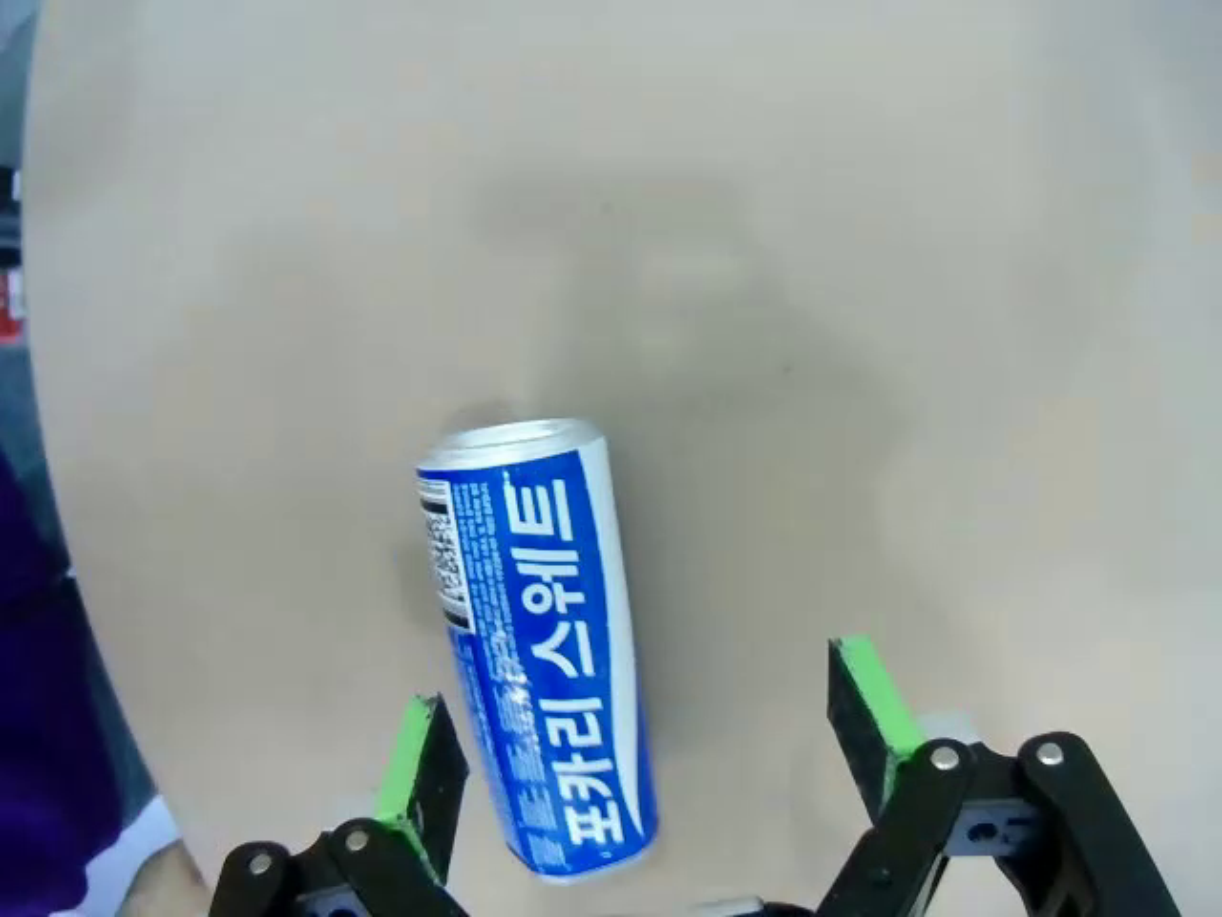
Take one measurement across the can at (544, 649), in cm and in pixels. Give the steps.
True size ≈ 4.8 cm
Opposite edges: (458, 664), (632, 635)
Size in pixels = √((632 - 458)² + (664 - 635)²) = 176 px
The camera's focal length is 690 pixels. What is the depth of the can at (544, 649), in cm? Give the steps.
Distance from the camera = focal length · true size / size in pixels = 690 · 4.8 / 176 = 18.8 cm
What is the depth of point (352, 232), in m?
0.20
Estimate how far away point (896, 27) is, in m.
0.17
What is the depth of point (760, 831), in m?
0.24
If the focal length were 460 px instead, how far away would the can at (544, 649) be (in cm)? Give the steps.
Distance from the camera = focal length · true size / size in pixels = 460 · 4.8 / 176 = 12.5 cm
